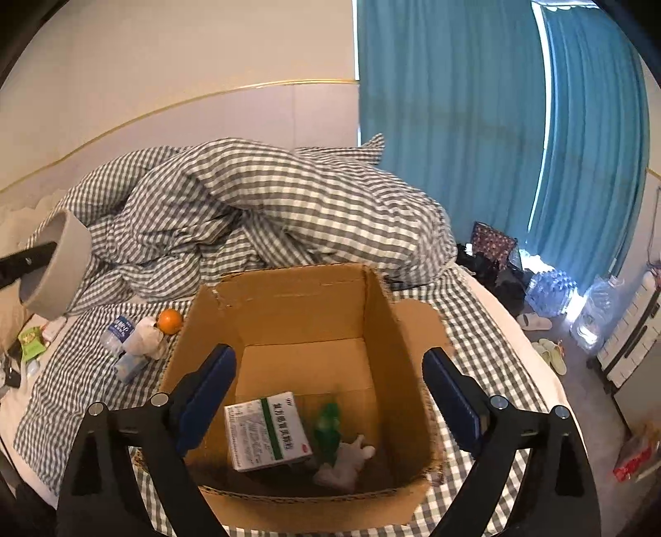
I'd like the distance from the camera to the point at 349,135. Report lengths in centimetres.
118.9

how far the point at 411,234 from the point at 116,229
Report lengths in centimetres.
70.7

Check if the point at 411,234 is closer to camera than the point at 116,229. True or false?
True.

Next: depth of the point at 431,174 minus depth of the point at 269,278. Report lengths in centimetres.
106.8

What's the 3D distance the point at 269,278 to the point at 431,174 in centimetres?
144.3

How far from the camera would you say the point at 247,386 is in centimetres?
35.7

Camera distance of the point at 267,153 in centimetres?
36.8

